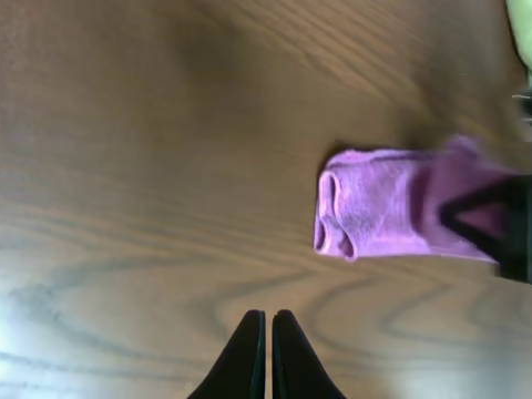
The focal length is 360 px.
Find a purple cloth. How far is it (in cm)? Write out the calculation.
Pixel: (386, 187)
Edges: (413, 151), (413, 254)
Apparent span = 254 - 151 = 103 px
Actual span: about 10.7 cm
Distance from the camera = focal length * actual span / apparent span = 360 * 10.7 / 103 = 37.4 cm
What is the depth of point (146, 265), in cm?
25.7
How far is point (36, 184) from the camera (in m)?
0.23
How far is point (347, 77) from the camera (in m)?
0.34
